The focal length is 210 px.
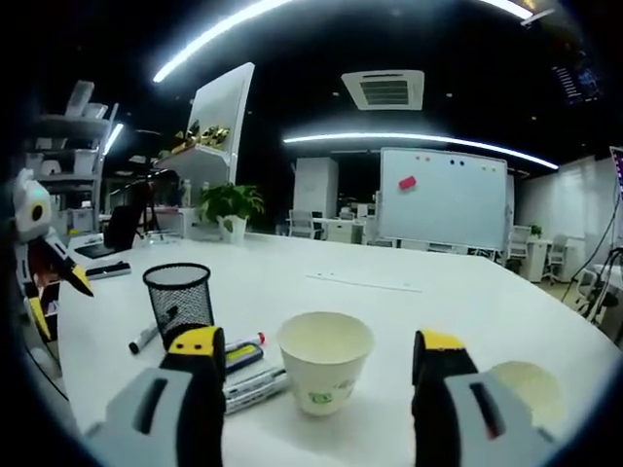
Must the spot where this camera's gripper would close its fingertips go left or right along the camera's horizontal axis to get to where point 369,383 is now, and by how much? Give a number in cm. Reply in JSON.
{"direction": "right", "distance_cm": 4.1}

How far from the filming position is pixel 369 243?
318.9 cm

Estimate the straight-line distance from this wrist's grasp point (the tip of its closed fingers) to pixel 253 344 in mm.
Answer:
145

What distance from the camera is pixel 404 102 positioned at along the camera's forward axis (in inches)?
84.66

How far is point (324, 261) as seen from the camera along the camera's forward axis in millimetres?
697

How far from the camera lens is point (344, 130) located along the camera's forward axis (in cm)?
368.1

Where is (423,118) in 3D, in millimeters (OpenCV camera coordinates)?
(1700, -1903, 2669)

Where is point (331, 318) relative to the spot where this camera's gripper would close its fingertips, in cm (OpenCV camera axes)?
(-0.1, 1.9, 4.3)

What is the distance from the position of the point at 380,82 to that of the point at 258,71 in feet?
4.934

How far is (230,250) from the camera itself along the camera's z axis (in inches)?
30.23

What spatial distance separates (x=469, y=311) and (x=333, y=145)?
5.256m

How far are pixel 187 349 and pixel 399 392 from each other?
197mm

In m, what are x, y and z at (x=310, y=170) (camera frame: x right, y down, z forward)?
(-0.294, -1.821, 5.711)

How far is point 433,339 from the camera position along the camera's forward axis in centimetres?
8.3

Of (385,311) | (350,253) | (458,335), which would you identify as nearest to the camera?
(458,335)

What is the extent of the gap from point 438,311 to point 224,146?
4.723 ft

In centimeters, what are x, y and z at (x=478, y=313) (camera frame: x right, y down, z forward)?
(31.2, 15.8, 29.3)

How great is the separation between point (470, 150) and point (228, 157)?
456.5 cm

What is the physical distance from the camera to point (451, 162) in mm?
1032

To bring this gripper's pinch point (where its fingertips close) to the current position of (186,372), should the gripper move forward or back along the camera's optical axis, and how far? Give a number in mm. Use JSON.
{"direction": "back", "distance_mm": 74}

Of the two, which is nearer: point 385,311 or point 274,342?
point 274,342

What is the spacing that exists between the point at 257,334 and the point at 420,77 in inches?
99.17

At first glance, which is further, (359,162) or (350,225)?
(359,162)

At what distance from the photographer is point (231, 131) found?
117.6 cm

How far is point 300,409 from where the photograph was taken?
0.134 metres

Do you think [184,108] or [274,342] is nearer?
[274,342]

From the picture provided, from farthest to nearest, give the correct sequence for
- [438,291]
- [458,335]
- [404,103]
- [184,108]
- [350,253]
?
[184,108] > [404,103] > [350,253] > [438,291] > [458,335]
